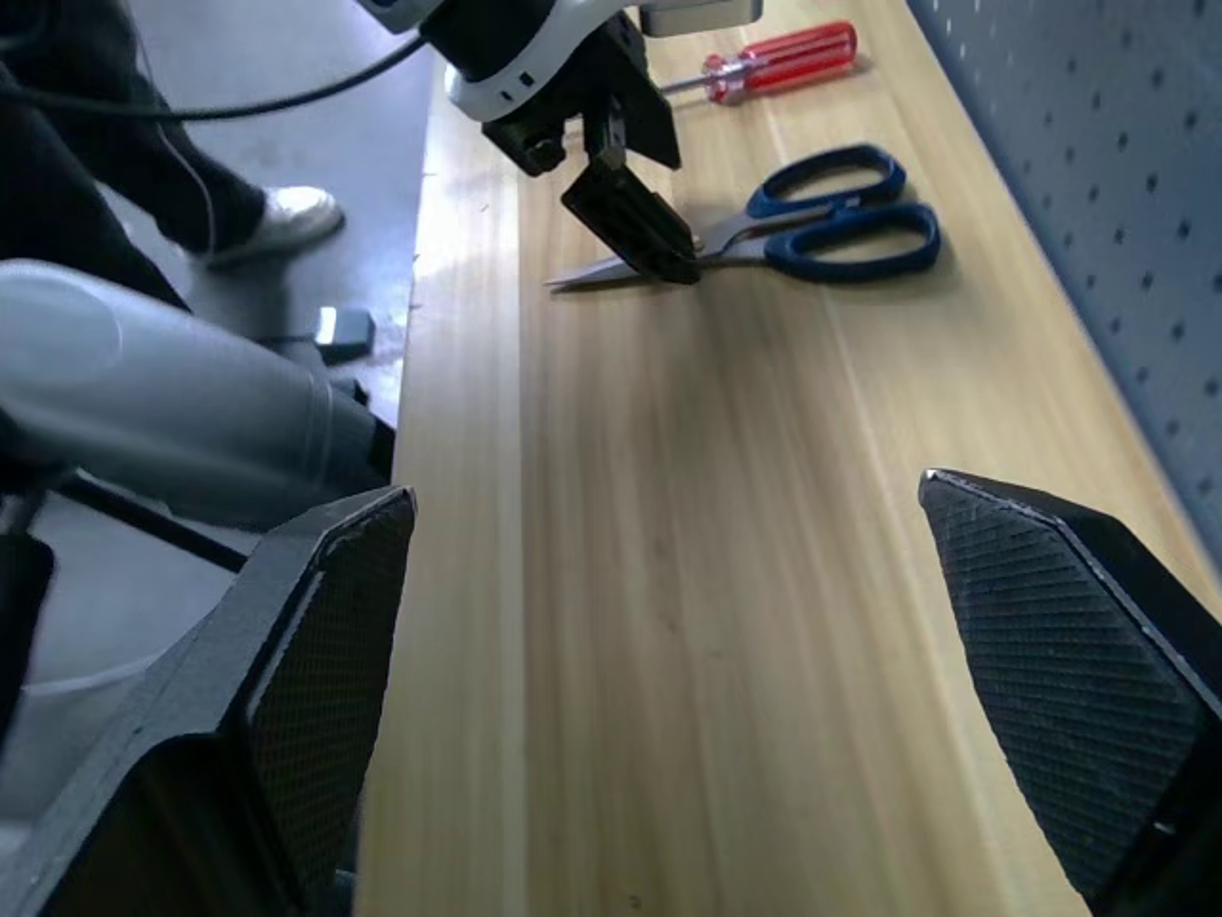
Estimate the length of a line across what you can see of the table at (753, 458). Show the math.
Actual span ≈ 28.4 cm
Edge pixels: (398, 458), (1152, 458)
Span in the image = 1152 − 398 = 754 px
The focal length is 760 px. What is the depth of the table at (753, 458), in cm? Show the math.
Depth = focal length × actual span ÷ span in the image = 760 × 28.4 ÷ 754 = 28.6 cm
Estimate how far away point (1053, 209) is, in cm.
33.1
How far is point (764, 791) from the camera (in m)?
0.23
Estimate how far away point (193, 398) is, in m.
0.37
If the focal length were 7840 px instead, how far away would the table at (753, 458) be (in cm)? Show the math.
Depth = focal length × actual span ÷ span in the image = 7840 × 28.4 ÷ 754 = 295.3 cm
